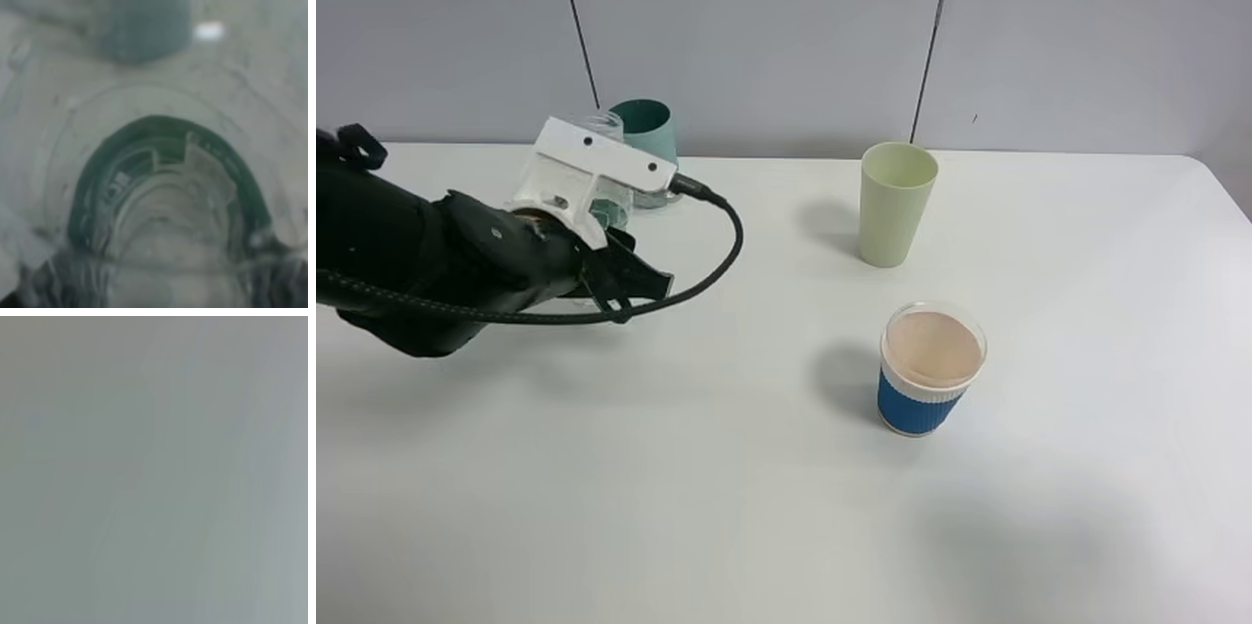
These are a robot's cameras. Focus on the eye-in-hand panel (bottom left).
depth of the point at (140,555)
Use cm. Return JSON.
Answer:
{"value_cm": 39.0}
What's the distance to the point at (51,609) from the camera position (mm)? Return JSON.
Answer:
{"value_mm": 370}
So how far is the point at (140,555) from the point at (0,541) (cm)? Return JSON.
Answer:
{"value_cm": 6.0}
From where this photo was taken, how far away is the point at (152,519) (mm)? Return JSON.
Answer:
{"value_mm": 404}
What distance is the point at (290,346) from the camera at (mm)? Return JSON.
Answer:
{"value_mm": 484}
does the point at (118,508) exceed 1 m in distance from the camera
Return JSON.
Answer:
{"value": false}
